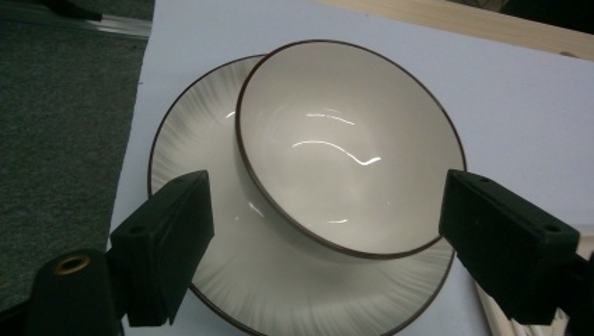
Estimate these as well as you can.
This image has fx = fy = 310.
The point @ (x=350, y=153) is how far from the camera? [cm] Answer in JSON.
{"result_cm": 20}
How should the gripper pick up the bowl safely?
Grip it gently by the rim and lift it slowly so it doesn't slip or chip.
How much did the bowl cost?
I can't tell the price of the bowl from a photo.
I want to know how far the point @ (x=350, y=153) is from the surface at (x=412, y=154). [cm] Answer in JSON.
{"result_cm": 4}
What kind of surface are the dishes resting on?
A plain, pale tabletop
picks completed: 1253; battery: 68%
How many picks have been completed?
1253 picks
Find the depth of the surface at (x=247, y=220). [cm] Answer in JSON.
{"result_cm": 18}
